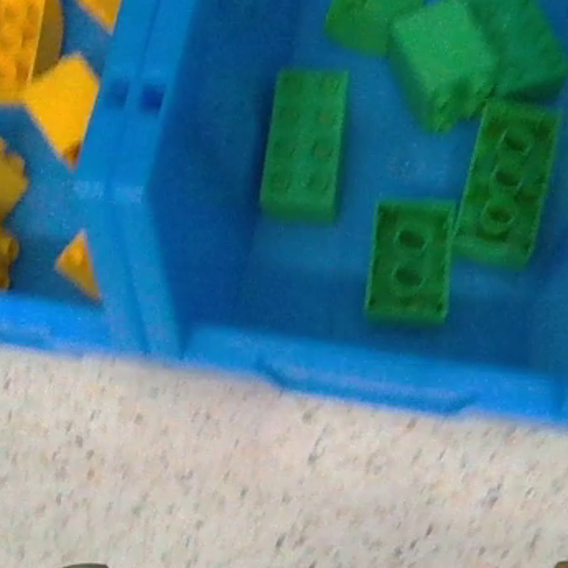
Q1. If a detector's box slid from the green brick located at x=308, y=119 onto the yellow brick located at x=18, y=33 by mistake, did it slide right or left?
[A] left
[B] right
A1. [A] left

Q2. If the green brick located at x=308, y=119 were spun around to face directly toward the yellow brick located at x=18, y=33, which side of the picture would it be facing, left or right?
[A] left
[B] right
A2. [A] left

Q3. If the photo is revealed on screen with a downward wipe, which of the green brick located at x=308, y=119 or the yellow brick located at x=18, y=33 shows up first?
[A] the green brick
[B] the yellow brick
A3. [B] the yellow brick

